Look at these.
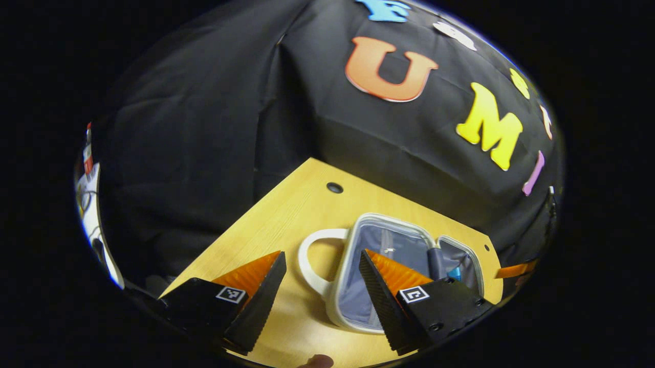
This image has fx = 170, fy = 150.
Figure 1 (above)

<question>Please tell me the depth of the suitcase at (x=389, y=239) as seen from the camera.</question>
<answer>From where the picture was taken, the suitcase at (x=389, y=239) is about 280mm away.</answer>
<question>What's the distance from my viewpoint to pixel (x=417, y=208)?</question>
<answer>The distance from the camera to pixel (x=417, y=208) comes out to 528mm.</answer>
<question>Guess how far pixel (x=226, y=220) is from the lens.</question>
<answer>Pixel (x=226, y=220) appears at a camera distance of 593mm.</answer>
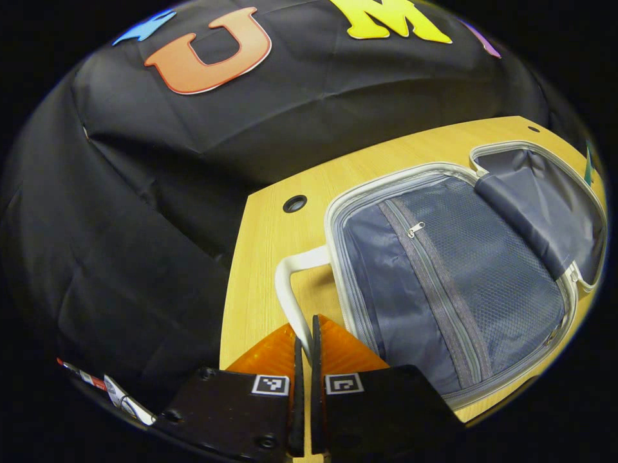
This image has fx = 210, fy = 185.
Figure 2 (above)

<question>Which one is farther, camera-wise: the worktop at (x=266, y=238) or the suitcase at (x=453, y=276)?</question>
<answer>From the camera's viewpoint, the farther of the worktop at (x=266, y=238) and the suitcase at (x=453, y=276) is the worktop.</answer>
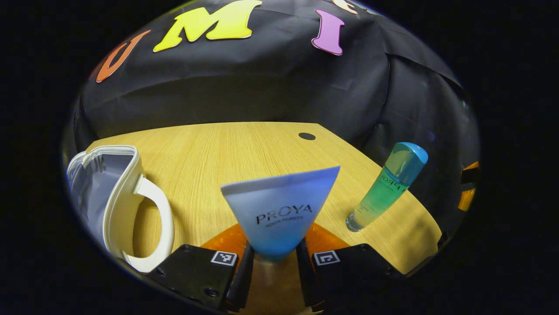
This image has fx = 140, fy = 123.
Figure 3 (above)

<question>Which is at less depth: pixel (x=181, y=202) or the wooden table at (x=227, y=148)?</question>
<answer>Between pixel (x=181, y=202) and the wooden table at (x=227, y=148), the one closer to the camera is pixel (x=181, y=202).</answer>
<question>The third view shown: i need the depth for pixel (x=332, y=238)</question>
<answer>Pixel (x=332, y=238) lies at roughly 89mm from the camera.</answer>
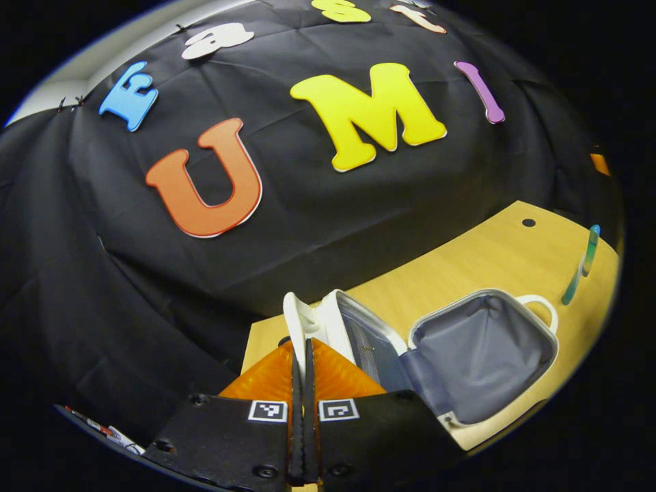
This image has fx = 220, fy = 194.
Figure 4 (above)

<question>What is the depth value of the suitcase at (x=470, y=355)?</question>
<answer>Judging by eye, the suitcase at (x=470, y=355) is 263mm from the camera.</answer>
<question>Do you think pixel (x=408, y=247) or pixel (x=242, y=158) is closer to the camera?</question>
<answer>Of pixel (x=408, y=247) and pixel (x=242, y=158), the camera is closer to pixel (x=242, y=158).</answer>
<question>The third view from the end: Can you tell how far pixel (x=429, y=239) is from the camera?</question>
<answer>The distance from the camera to pixel (x=429, y=239) comes out to 176mm.</answer>
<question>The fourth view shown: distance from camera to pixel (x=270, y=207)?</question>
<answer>The distance from the camera to pixel (x=270, y=207) comes out to 479mm.</answer>
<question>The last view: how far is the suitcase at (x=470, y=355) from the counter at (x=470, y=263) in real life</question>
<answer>The suitcase at (x=470, y=355) lies at a distance from the counter at (x=470, y=263) of about 306mm.</answer>
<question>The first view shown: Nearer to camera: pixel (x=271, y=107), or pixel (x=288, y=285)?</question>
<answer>For pixel (x=271, y=107) versus pixel (x=288, y=285), closer to the camera is pixel (x=288, y=285).</answer>
